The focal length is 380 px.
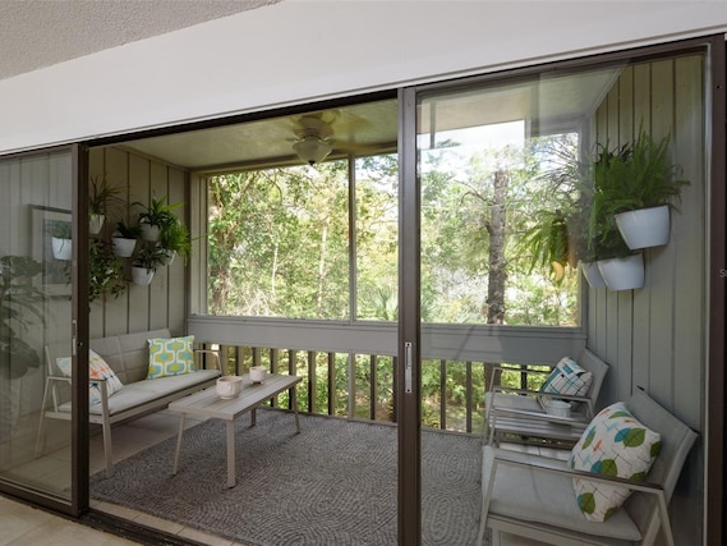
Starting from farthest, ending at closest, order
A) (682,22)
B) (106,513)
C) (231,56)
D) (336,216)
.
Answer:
(336,216) → (106,513) → (231,56) → (682,22)

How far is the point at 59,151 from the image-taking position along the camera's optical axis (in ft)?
7.00

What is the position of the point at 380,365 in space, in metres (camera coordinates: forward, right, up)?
(3.68, 0.16, -0.88)

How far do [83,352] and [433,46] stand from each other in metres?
2.34

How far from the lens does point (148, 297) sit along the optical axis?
3949 millimetres

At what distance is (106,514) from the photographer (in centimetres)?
212

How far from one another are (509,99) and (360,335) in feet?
8.74

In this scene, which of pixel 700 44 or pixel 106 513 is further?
pixel 106 513

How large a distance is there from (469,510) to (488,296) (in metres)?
0.79

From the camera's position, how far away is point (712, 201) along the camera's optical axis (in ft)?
3.88

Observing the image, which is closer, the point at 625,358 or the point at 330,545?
the point at 625,358

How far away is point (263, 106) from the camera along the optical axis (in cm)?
164

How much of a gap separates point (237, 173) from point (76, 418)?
2.94 metres

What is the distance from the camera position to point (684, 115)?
1229mm

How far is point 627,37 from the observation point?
121 centimetres

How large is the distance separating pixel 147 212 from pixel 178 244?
444 mm

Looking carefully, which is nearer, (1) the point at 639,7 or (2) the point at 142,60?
(1) the point at 639,7

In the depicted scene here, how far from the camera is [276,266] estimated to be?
4.14 meters

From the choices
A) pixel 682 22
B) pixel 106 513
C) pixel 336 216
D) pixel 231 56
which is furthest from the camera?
pixel 336 216

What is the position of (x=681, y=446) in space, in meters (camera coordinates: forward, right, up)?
(1.21, 0.99, -0.54)

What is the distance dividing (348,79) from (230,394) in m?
2.25

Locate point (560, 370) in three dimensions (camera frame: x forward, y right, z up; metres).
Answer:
(1.40, 0.71, -0.35)

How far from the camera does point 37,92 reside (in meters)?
2.17
